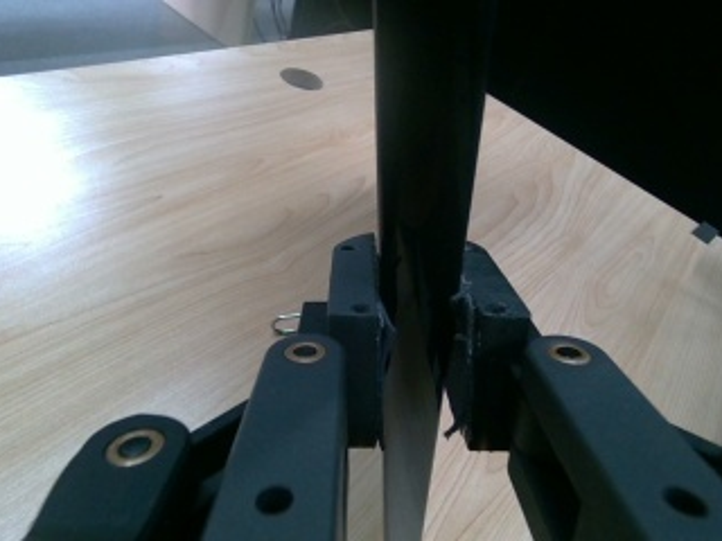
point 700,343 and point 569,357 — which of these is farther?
point 700,343

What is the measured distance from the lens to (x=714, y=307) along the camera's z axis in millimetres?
464

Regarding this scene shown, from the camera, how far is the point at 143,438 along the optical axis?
6.1 centimetres

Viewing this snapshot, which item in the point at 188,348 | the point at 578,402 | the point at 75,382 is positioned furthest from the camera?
the point at 188,348

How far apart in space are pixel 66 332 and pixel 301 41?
0.490m

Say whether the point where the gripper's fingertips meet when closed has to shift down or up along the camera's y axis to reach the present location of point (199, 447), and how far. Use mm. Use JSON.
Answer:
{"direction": "down", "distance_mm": 22}

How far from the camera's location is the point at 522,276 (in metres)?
0.409

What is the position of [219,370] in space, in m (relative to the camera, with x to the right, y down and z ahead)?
(-0.078, 0.056, 0.271)

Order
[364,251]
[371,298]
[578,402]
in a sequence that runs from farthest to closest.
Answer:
[364,251]
[371,298]
[578,402]

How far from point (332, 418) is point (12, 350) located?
0.830 ft

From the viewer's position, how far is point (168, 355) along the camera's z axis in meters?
0.268

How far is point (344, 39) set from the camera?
668 mm

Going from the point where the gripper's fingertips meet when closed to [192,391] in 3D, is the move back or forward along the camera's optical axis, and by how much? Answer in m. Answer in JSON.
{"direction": "forward", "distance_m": 0.146}

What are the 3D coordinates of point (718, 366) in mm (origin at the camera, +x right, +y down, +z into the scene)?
(296, 80, 405)

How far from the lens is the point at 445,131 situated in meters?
0.071

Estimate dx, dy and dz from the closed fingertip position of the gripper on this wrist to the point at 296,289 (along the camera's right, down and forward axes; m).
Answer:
(-0.052, 0.011, 0.216)

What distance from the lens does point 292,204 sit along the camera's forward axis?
0.389 metres

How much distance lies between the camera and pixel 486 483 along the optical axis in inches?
10.62

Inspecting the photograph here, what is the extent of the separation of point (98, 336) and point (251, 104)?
293 millimetres

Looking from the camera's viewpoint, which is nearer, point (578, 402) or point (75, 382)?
point (578, 402)

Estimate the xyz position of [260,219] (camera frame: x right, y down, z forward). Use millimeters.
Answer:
(-75, -38, 366)

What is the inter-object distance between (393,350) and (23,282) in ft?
0.874

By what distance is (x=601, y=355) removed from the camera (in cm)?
7.3

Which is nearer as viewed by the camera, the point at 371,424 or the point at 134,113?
the point at 371,424

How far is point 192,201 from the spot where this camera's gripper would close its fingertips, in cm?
28.5

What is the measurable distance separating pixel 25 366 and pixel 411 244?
242 mm

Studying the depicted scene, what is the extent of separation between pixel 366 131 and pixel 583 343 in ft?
1.494
